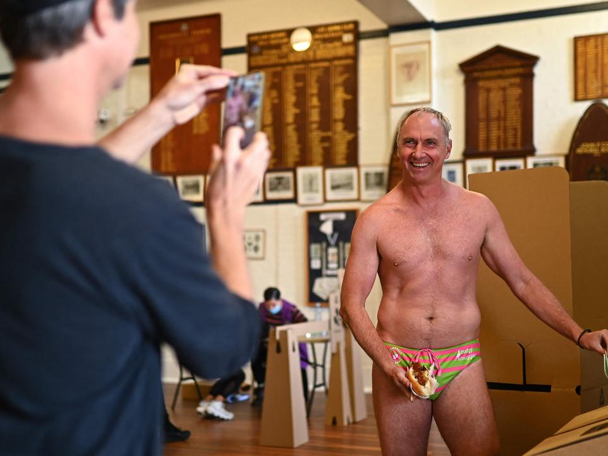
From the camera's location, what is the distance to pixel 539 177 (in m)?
3.45

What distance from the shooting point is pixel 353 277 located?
302cm

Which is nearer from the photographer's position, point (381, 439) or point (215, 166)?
point (215, 166)

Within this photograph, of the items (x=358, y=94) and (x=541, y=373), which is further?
(x=358, y=94)

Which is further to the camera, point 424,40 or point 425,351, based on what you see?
point 424,40

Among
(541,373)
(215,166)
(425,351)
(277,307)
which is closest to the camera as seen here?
(215,166)

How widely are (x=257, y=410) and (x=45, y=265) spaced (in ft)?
22.9

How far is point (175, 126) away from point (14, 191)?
0.50m

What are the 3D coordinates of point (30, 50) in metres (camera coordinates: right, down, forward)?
(-0.35, -0.23, 0.99)

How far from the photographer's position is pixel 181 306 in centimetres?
96

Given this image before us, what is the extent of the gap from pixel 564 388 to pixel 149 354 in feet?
8.95

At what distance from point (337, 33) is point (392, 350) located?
6.27 metres

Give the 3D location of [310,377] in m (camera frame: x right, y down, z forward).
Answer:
(0.07, 1.71, 8.80)

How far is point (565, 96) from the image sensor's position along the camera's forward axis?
763cm

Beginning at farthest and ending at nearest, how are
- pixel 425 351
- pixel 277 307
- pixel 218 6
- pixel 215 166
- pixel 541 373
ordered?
1. pixel 218 6
2. pixel 277 307
3. pixel 541 373
4. pixel 425 351
5. pixel 215 166

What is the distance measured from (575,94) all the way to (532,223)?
4568 millimetres

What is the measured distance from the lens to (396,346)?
2939 mm

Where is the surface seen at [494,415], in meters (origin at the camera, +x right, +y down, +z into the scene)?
(0.88, 0.87, 3.53)

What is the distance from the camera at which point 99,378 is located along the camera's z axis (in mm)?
979

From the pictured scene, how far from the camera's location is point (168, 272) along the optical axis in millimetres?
952

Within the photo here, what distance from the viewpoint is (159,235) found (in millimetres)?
942

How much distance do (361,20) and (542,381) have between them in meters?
5.96

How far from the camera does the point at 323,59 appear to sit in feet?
28.5
